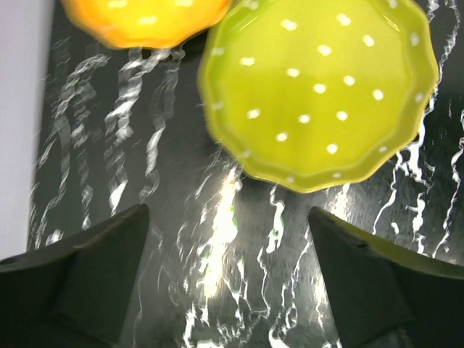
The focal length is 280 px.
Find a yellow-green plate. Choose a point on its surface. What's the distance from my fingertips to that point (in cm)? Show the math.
Where the fingertips would meet: at (229, 213), depth ~ 14.9 cm
Yellow-green plate: at (316, 87), depth ~ 25.6 cm
Ahead = object depth - fingertip depth = 25.6 - 14.9 = 10.7 cm
Right of the fingertips ~ 7.8 cm
Down from the fingertips ~ -10.1 cm
Straight-line distance = sqrt(ahead**2 + right**2 + down**2) = sqrt(10.7**2 + 7.8**2 + (-10.1)**2) = 16.7 cm
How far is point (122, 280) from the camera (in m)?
0.113
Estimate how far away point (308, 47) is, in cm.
25.5
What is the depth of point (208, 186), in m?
0.293
